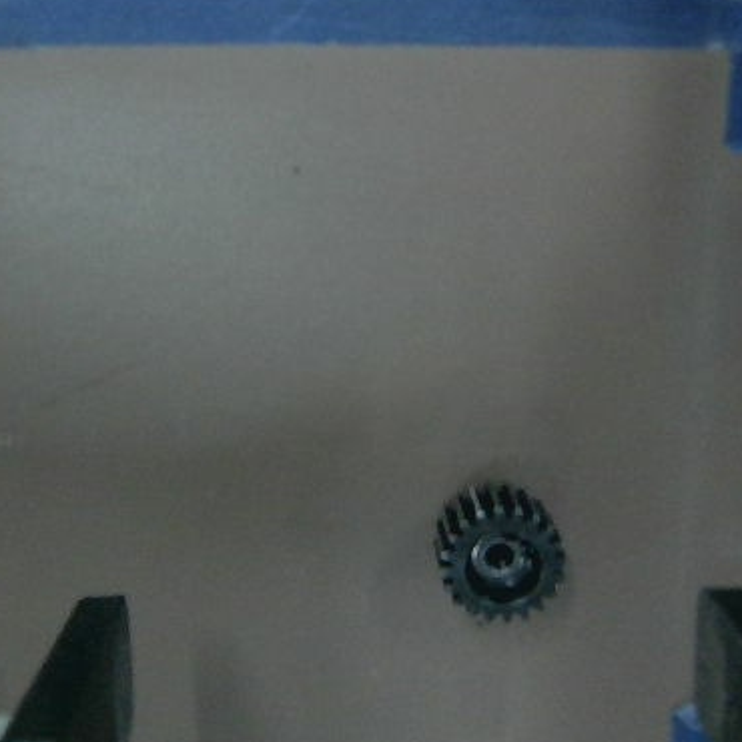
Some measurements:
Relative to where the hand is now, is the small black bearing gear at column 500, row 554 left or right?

It's right for the small black bearing gear at column 500, row 554.

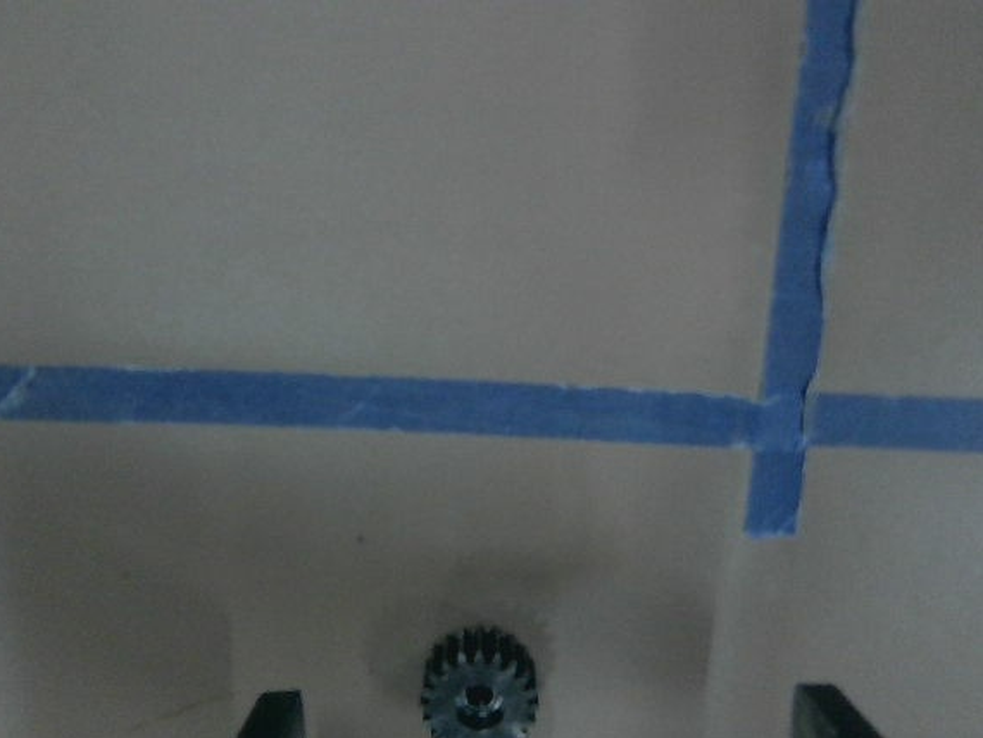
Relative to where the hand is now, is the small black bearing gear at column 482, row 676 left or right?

It's left for the small black bearing gear at column 482, row 676.

